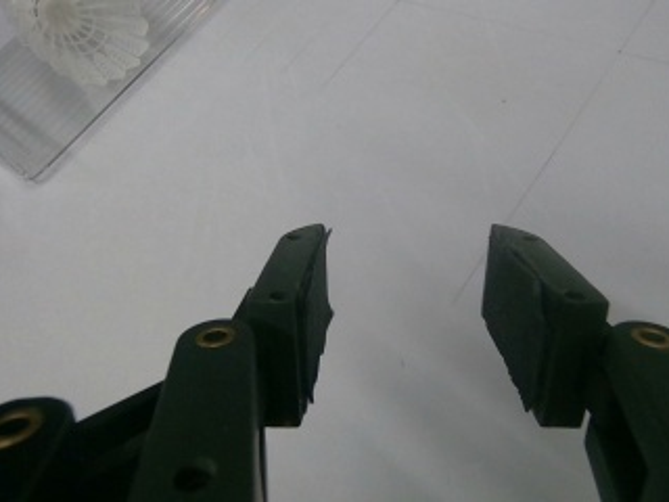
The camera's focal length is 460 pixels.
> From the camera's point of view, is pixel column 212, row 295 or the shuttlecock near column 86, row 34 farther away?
Farther: the shuttlecock near column 86, row 34
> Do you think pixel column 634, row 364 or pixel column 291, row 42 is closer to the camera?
Pixel column 634, row 364 is closer.
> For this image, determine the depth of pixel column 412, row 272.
Approximately 17.4cm.
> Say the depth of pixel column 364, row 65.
23.3cm, roughly.
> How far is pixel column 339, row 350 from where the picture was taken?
I'd say 17.0cm.
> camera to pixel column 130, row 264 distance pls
The camera is 22.3cm from pixel column 130, row 264.
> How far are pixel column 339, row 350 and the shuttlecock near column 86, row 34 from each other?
Around 27.2cm, point to point.
